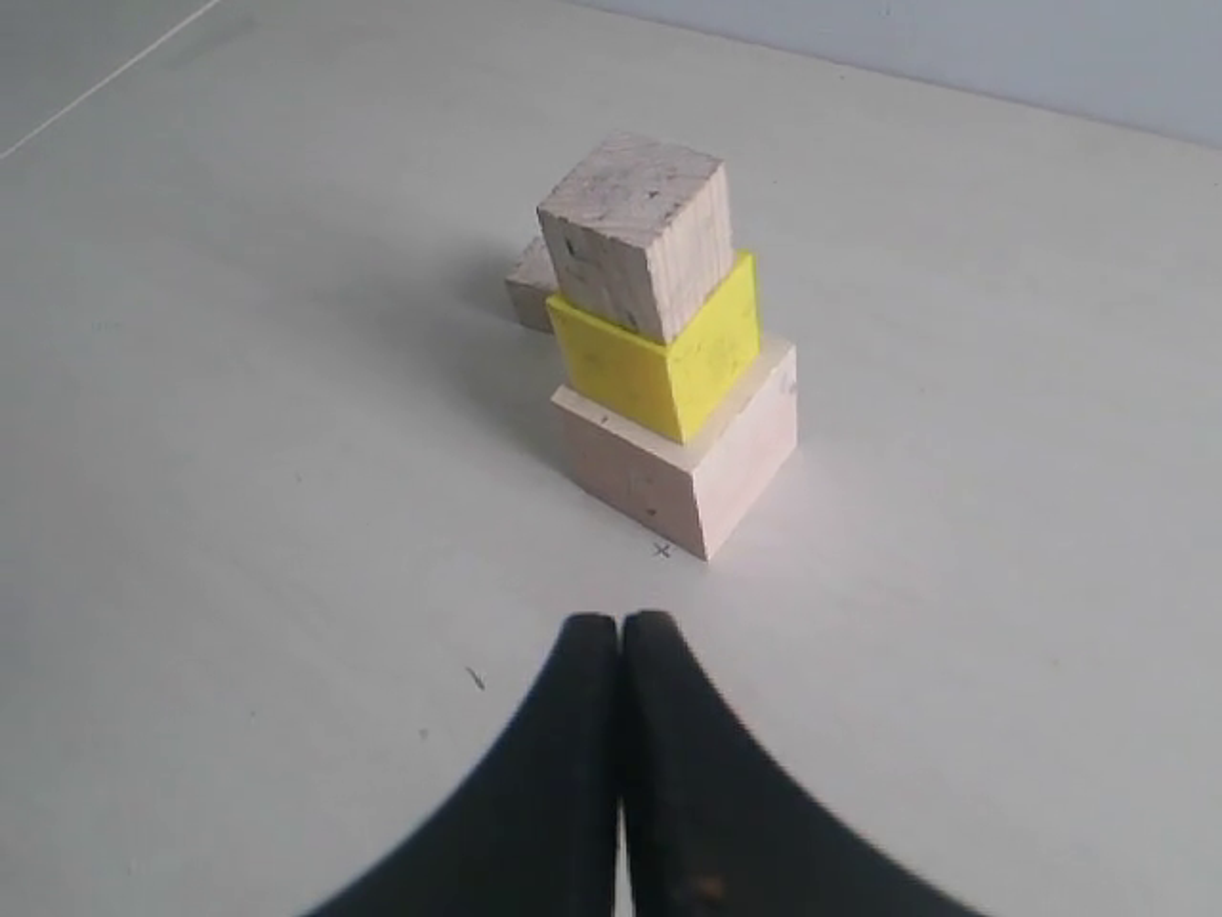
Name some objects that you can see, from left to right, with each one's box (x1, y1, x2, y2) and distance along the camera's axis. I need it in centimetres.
wooden block: [506, 237, 558, 332]; 52.9 cm
wooden block: [537, 132, 733, 344]; 31.6 cm
yellow block: [548, 252, 760, 443]; 36.9 cm
wooden block: [552, 336, 796, 560]; 40.4 cm

